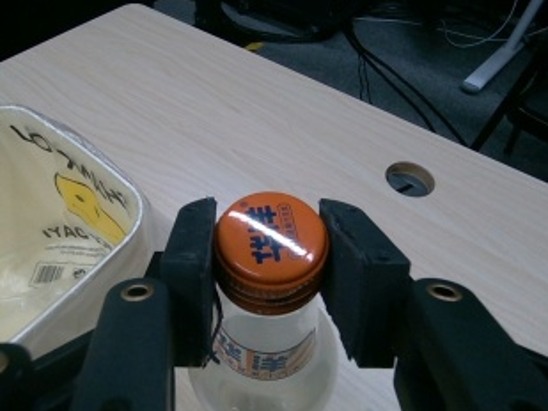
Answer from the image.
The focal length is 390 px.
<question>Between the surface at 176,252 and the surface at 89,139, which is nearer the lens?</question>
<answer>the surface at 176,252</answer>
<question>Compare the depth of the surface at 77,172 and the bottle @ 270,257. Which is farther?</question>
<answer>the surface at 77,172</answer>
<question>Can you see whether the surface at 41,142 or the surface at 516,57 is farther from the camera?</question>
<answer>the surface at 516,57</answer>
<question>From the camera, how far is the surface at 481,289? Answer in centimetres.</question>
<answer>approximately 34.3 centimetres</answer>
